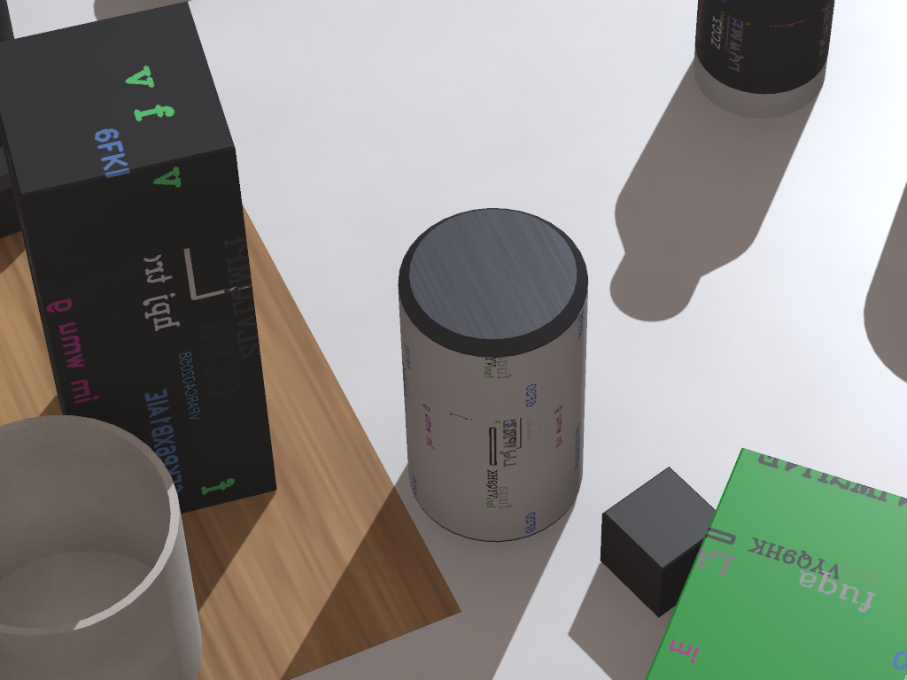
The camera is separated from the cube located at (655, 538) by 1.004 m.
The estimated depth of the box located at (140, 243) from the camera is 0.928 m.
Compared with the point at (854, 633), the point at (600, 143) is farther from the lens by 0.250 m.
